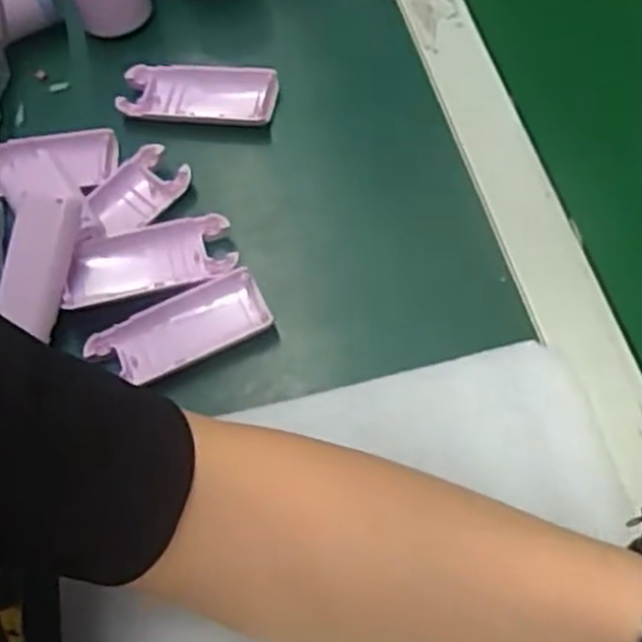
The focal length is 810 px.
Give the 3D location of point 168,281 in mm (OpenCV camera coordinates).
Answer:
(-90, -23, 470)

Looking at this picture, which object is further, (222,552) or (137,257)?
(137,257)

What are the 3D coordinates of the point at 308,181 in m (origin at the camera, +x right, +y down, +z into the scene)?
(-0.009, -0.091, 0.534)

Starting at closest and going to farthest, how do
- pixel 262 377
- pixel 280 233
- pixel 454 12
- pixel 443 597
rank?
pixel 443 597 → pixel 262 377 → pixel 280 233 → pixel 454 12

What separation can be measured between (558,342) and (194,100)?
28.9cm

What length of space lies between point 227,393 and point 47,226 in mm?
145

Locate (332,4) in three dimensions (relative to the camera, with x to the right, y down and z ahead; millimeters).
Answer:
(8, -227, 590)

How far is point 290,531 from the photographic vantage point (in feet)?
1.079

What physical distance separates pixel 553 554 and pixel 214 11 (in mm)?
461

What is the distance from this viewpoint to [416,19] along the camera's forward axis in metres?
0.571

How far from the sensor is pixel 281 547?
331 millimetres

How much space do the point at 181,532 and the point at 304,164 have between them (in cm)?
28.7

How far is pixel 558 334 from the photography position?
423 millimetres

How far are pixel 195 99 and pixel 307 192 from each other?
10.1cm

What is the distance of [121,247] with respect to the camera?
481 mm

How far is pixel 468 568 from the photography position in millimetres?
322

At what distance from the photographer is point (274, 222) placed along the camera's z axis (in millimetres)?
520

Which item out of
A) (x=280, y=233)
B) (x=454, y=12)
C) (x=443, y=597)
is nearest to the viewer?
(x=443, y=597)

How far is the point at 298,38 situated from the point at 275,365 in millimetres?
252

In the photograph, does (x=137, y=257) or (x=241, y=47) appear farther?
(x=241, y=47)

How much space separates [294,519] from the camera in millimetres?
329

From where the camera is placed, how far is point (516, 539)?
1.055ft
